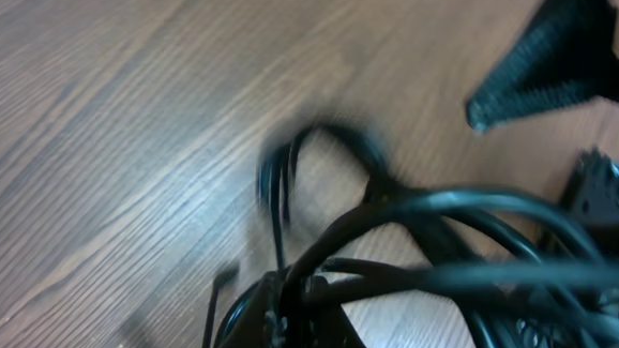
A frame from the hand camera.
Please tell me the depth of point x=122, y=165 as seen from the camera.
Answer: 317 millimeters
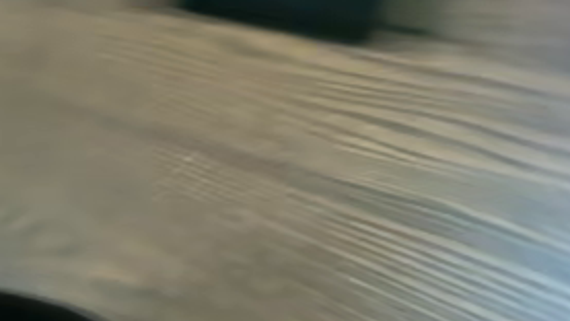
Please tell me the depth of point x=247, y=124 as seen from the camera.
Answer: 385 millimeters
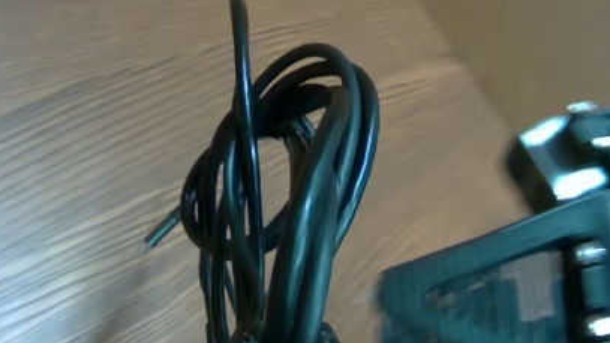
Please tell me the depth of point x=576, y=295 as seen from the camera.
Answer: 144 millimeters
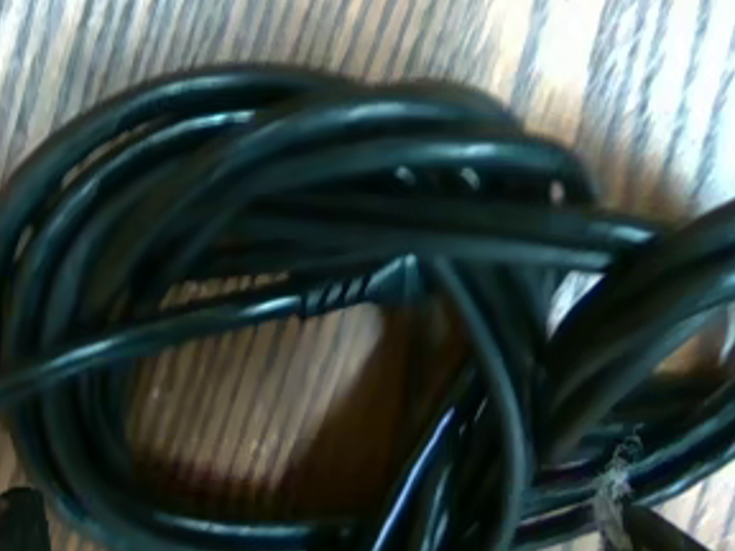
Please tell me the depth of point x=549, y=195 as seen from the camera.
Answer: 118 millimeters
